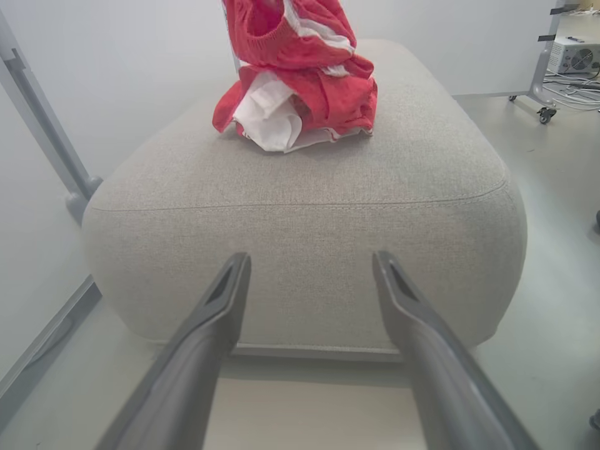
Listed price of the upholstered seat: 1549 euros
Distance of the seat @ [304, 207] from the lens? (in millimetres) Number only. 321
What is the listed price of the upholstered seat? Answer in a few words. 1549 euros
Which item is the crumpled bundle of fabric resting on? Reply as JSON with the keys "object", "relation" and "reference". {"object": "crumpled bundle of fabric", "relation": "on", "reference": "upholstered seat"}
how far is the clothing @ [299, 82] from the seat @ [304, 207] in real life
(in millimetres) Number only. 125
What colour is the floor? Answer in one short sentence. The floor is light grey.
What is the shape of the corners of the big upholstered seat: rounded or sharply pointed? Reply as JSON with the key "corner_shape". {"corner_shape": "rounded"}
